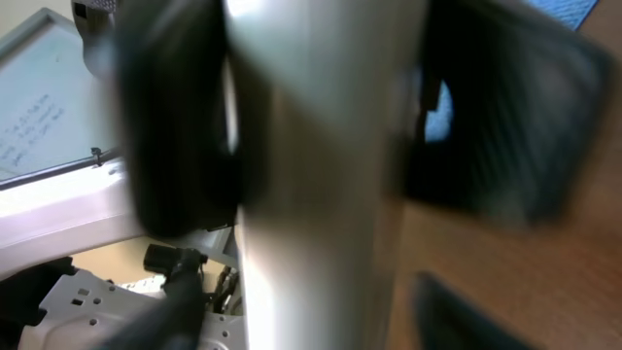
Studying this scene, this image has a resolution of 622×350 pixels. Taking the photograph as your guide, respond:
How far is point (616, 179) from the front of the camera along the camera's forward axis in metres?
0.257

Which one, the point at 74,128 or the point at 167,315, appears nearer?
the point at 167,315

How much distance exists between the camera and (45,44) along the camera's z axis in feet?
4.349

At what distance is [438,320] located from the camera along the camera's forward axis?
0.269 feet

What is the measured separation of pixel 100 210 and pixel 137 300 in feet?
0.364

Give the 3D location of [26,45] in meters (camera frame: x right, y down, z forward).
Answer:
(-1.159, -0.542, 1.302)

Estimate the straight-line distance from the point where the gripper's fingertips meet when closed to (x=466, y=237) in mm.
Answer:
319

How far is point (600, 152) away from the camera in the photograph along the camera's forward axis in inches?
10.88

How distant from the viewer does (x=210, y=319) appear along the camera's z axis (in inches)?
12.31

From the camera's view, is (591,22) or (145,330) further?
(591,22)

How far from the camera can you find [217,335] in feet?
0.988

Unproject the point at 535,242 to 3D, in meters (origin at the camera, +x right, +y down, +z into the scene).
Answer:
(0.209, 0.060, 0.292)

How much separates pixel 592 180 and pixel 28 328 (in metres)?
0.470

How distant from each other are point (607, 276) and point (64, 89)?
5.404 ft

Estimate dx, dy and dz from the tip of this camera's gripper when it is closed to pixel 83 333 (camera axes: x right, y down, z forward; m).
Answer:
(-0.181, 0.095, 0.153)

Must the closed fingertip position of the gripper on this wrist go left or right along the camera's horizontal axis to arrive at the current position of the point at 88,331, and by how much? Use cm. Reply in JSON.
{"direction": "left", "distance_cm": 17.7}

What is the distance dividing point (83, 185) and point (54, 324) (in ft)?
0.388

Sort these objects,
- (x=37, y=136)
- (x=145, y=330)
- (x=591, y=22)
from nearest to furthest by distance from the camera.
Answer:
(x=145, y=330) < (x=591, y=22) < (x=37, y=136)

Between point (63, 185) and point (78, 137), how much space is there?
1238 mm

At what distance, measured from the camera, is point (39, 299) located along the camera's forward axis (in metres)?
0.252

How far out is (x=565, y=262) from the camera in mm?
264

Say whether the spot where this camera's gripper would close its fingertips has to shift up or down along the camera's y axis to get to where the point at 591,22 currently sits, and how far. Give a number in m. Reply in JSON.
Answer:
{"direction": "up", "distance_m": 0.194}

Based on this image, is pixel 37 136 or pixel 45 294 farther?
pixel 37 136

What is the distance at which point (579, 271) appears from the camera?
0.828 ft

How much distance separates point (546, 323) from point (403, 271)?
0.184m

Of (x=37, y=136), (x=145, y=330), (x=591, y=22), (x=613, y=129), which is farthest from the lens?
(x=37, y=136)

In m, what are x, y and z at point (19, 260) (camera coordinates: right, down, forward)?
(-0.206, 0.059, 0.225)
